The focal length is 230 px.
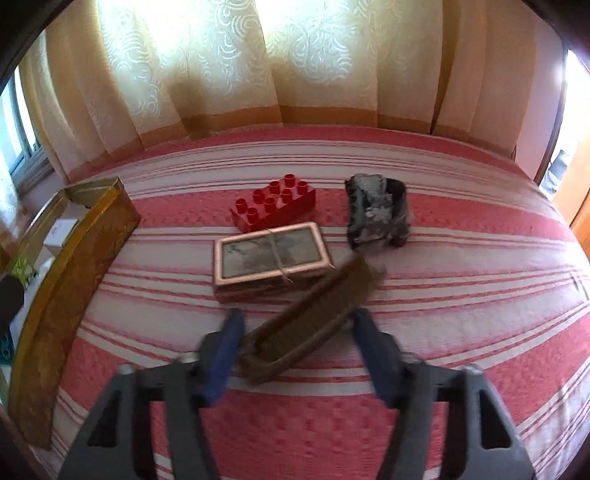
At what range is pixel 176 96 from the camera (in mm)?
262

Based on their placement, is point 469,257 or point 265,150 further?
point 265,150

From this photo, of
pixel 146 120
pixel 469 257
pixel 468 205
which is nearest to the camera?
pixel 469 257

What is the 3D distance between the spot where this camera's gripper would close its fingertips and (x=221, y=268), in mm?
55

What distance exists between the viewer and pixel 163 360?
0.109m

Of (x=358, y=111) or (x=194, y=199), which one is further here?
(x=358, y=111)

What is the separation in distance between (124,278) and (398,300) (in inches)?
8.25

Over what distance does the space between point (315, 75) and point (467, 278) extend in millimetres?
314

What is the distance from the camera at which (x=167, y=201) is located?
21.2 cm

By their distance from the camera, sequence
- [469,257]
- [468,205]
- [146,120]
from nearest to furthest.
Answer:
[469,257] < [468,205] < [146,120]

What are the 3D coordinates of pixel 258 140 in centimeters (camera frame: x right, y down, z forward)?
(-5.6, -16.3, 29.0)

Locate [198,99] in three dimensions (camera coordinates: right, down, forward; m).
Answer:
(-0.158, -0.246, 0.274)

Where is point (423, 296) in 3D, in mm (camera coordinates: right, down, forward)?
(82, 28, 131)

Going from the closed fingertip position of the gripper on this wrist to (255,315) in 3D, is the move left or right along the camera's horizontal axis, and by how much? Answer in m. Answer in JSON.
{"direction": "left", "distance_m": 0.026}

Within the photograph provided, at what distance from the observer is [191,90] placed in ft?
0.857

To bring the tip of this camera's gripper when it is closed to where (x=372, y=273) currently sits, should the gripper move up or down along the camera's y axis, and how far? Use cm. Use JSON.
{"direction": "up", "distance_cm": 2.6}

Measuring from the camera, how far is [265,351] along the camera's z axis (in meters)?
0.103

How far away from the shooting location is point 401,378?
0.065m

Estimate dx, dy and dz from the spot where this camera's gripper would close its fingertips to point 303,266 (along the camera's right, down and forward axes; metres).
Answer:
(0.002, -0.030, 0.002)

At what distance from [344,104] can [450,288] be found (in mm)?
295

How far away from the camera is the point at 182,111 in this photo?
0.285 meters

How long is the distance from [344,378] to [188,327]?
96mm

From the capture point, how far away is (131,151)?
0.310 m

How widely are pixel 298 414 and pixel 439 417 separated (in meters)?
0.079

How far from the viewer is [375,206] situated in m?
0.142

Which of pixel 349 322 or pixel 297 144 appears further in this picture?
pixel 297 144

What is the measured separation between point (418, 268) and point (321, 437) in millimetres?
125
